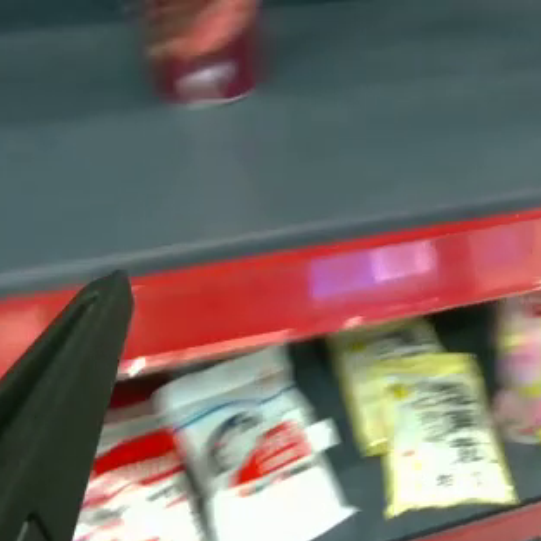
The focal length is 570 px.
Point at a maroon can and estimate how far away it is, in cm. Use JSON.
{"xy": [201, 37], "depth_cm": 30.3}
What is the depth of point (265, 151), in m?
0.297
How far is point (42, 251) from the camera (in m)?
0.240
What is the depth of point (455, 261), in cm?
25.7
